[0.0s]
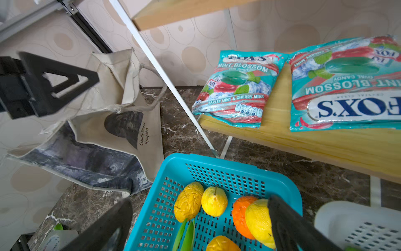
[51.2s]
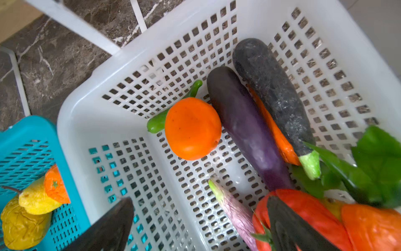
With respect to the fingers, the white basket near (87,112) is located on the left.
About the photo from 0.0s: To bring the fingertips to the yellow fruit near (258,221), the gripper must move 8 cm to the right, 12 cm down and 6 cm forward.
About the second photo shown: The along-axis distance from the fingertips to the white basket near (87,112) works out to 8 cm.
